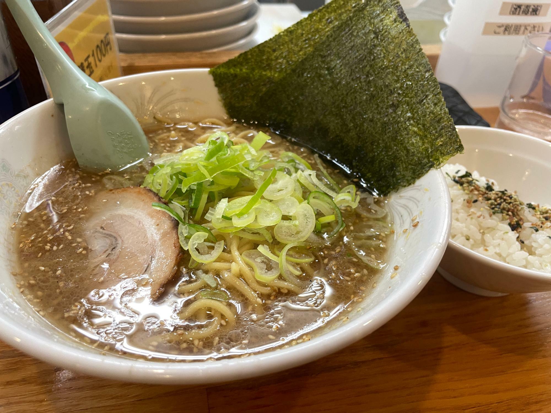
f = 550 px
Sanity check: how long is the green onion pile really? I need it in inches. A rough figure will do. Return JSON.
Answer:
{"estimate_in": 4}
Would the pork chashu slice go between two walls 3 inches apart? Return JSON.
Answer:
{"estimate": true}
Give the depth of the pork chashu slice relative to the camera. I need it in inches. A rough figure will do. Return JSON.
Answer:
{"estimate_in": 10}
